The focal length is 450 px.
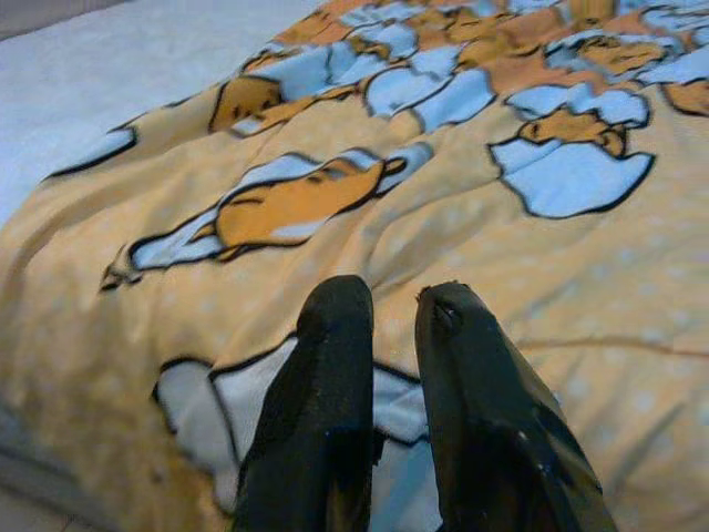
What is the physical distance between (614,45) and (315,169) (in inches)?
18.56

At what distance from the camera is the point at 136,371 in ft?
0.986

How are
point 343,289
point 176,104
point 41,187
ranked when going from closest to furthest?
point 343,289 → point 41,187 → point 176,104

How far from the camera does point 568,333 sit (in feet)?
0.775

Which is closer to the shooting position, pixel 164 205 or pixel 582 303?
pixel 582 303

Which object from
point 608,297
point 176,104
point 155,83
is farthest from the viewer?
point 155,83

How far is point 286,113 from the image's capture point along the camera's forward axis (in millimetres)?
497

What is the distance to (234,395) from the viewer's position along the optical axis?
254 millimetres

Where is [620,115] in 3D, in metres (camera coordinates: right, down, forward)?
(0.247, -0.142, 0.418)

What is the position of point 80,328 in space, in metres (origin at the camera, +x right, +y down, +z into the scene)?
(-0.196, 0.043, 0.317)

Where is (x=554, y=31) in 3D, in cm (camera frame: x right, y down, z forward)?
(29.0, -34.7, 65.4)

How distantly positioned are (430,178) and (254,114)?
250 millimetres

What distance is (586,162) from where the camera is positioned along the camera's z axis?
1.205 ft

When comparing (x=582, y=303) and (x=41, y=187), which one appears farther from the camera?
(x=41, y=187)

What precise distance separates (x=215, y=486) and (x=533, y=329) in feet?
0.684

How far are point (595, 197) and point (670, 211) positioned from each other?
0.049m

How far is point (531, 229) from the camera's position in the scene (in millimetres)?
310

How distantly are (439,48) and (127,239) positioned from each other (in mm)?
492

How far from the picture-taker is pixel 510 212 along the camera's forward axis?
32.7 cm

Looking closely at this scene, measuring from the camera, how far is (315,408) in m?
0.061

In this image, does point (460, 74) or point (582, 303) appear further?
point (460, 74)

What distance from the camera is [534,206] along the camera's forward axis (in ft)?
1.087

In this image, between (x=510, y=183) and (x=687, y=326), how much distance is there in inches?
6.28
